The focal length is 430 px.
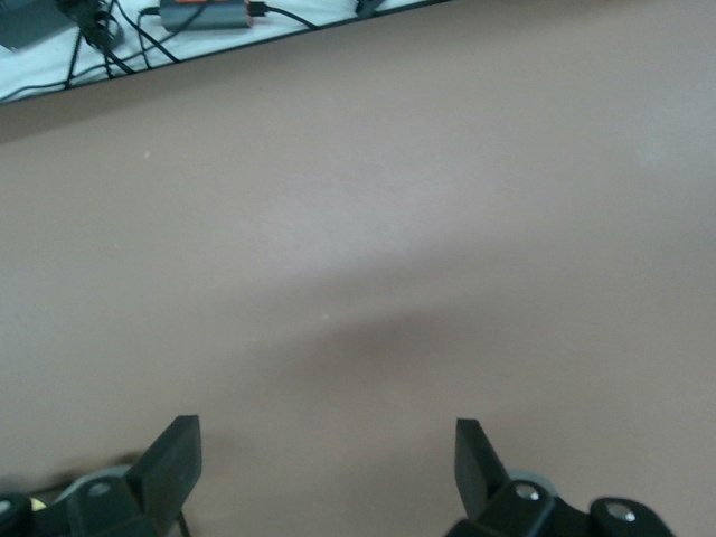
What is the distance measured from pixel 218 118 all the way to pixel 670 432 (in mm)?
658

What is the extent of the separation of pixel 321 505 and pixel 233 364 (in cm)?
20.4

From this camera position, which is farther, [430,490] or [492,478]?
[430,490]

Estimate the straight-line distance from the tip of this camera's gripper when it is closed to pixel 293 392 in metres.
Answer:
0.369

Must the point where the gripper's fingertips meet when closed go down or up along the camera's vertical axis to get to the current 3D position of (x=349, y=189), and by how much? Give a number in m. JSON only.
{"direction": "up", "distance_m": 0.153}

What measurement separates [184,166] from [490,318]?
399 mm

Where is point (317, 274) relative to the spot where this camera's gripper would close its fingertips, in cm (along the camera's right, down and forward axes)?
(-4.0, -5.5, 34.3)

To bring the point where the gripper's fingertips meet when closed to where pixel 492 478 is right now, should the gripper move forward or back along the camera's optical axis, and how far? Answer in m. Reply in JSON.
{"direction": "back", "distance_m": 0.050}

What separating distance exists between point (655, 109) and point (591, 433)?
1.284 feet

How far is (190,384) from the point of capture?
51.4 cm

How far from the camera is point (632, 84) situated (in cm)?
49.5

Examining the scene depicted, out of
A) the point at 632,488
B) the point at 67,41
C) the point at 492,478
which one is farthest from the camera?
the point at 632,488

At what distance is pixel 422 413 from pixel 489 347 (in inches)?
4.44

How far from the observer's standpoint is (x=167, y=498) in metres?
0.123

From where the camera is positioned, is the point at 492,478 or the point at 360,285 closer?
the point at 492,478

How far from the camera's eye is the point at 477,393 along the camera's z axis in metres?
0.518

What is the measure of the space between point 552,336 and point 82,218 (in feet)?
1.869

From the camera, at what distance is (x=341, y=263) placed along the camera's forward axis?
506 mm

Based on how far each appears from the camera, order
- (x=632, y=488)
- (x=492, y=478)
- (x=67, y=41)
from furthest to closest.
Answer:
(x=632, y=488) > (x=67, y=41) > (x=492, y=478)

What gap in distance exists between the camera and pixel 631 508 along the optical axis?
0.095m

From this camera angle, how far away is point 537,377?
51.7 cm

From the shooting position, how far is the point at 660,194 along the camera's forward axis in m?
0.503

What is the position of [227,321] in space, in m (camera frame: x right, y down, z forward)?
(-0.157, 0.061, 0.509)

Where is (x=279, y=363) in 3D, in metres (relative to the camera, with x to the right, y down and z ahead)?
(-0.097, 0.110, 0.513)

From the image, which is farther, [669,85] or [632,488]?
[632,488]

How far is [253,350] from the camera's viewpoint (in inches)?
20.15

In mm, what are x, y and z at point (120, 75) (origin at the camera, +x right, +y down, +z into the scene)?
(-272, -220, 485)
